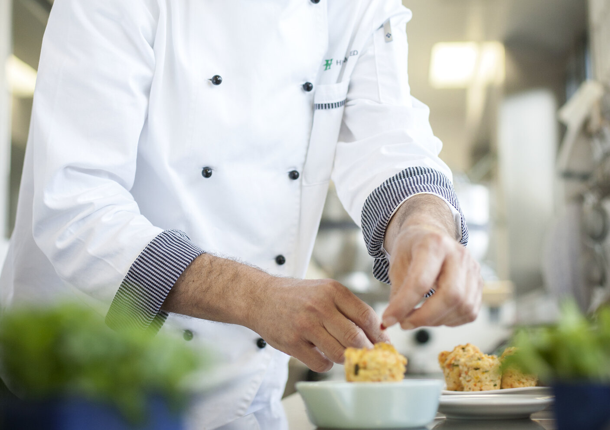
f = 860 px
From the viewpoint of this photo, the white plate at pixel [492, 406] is 1092 mm away.
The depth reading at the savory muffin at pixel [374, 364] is 1026 mm.
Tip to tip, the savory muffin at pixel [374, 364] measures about 73 mm.
